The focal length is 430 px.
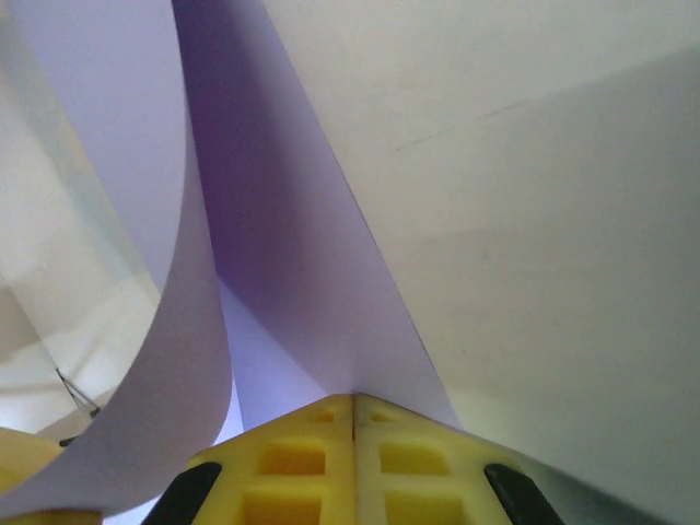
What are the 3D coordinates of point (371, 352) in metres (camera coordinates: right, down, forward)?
(0.004, 0.017, 0.082)

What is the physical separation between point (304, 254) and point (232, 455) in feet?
0.12

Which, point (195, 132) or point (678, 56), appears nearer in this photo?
point (678, 56)

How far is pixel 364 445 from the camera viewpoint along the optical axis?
0.07 m

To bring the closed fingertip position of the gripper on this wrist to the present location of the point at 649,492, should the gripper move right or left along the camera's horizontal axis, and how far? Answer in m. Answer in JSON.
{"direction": "right", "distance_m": 0.037}

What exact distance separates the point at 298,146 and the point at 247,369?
3.02 inches

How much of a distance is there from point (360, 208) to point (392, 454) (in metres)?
0.04

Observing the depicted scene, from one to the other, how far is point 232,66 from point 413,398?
0.221ft

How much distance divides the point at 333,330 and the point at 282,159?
0.04m

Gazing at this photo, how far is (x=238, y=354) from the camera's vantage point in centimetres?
12.4

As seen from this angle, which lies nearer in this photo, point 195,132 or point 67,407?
point 195,132

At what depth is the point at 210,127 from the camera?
0.280 ft

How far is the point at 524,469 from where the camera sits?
68 mm

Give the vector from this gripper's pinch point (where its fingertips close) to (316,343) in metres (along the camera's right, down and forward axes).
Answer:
(-0.008, -0.016, 0.000)

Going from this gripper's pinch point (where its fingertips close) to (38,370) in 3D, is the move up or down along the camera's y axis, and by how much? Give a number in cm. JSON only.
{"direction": "down", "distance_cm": 12.6}

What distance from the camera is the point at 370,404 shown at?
0.09 metres

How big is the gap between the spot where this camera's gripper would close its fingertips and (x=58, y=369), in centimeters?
70.4

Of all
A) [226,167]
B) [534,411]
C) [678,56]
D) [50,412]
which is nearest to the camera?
[678,56]

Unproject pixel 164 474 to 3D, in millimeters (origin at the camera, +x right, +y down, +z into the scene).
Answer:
(-46, 53, 106)

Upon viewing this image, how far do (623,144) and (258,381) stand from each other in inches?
4.26

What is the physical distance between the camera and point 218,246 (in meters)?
0.11

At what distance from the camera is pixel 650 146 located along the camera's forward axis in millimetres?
39

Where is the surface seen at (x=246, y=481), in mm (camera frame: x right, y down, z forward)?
(-14, 31, 60)

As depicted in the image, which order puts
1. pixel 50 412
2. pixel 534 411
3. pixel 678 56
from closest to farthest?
1. pixel 678 56
2. pixel 534 411
3. pixel 50 412

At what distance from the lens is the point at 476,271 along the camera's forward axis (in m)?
0.06

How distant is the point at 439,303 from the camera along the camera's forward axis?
0.214 feet
